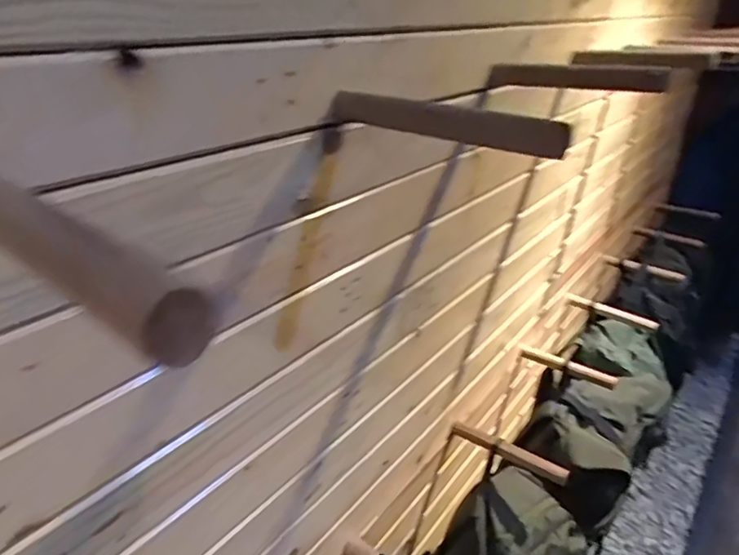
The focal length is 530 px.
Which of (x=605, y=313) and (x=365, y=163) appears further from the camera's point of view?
(x=605, y=313)

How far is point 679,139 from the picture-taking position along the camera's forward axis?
1.621 meters

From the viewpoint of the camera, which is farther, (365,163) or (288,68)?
(365,163)

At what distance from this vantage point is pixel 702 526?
1.653 metres

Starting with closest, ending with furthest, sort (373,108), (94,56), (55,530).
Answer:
1. (94,56)
2. (55,530)
3. (373,108)

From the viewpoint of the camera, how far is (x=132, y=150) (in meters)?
0.344

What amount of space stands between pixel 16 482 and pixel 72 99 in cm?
24.4

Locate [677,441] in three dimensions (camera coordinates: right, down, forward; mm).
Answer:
(1132, 604, 1958)

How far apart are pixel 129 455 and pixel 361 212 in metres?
0.304

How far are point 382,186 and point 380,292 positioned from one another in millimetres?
122

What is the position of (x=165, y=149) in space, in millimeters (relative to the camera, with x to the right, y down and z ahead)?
(-139, -87, 363)

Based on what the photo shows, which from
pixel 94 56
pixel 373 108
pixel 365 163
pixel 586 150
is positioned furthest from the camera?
pixel 586 150

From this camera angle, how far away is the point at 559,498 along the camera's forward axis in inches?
39.29

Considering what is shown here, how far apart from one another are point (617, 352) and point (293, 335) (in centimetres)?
96.7

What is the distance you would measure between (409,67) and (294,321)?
41.0cm

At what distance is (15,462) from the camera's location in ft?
1.113

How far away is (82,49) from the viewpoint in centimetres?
31.1

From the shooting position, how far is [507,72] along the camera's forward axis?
66.7 cm

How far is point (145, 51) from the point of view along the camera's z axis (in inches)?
13.05

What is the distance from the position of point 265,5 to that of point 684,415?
230.0 centimetres

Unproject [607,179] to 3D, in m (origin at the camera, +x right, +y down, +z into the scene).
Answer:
(0.602, -0.247, 1.347)

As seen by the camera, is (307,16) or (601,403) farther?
(601,403)

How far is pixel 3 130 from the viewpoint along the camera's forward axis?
11.75 inches
